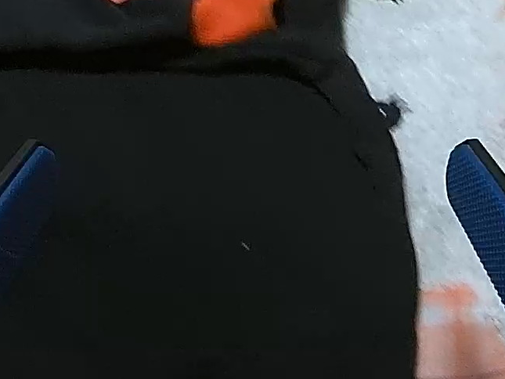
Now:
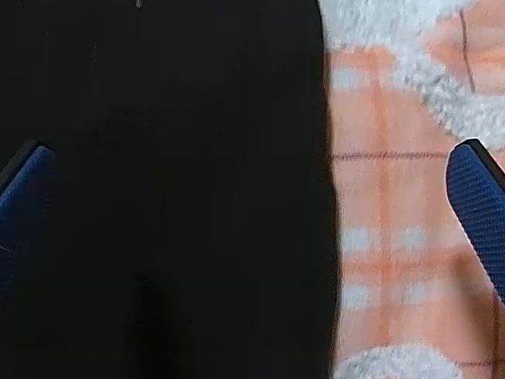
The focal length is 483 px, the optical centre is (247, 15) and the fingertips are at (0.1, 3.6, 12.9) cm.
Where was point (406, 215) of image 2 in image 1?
out of view
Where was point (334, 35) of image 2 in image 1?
[425, 275]
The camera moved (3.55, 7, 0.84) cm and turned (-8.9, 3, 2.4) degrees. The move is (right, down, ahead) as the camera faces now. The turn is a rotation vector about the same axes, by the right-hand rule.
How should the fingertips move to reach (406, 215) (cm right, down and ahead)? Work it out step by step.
In image 1: out of view, so can't triangulate
Depth by eye ≈ 14.1 cm
Right of the camera ≈ 5.2 cm
Down from the camera ≈ 6.5 cm
From the fingertips = (right, down, depth) - fingertips = (5.2, 6.5, 14.1) - (0.1, 3.6, 12.9) = (5.1, 2.9, 1.2) cm
Between the fingers? no
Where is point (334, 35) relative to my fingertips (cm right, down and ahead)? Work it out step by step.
In image 1: (425, 275)
Lens distortion: too large to triangulate
Depth by eye ≈ 18.3 cm
Right of the camera = (x - centre x) * depth / focal length = (334 - 247) * 18.3 / 483 = 3.3 cm
Down from the camera = (y - centre y) * depth / focal length = (35 - 15) * 18.3 / 483 = 0.8 cm
From the fingertips = (right, down, depth) - fingertips = (3.3, 0.8, 18.3) - (0.1, 3.6, 12.9) = (3.2, -2.8, 5.4) cm
Between the fingers? no
